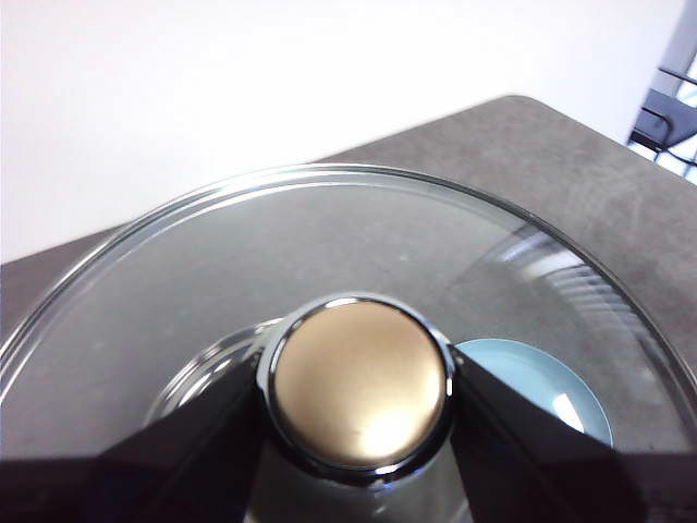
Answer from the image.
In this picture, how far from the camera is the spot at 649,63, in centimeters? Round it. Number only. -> 136
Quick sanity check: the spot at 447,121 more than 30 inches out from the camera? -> yes
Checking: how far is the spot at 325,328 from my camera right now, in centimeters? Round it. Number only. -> 10
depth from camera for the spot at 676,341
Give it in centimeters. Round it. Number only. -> 62
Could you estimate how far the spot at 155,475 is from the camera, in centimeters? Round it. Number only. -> 7
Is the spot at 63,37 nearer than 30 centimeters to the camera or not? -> no
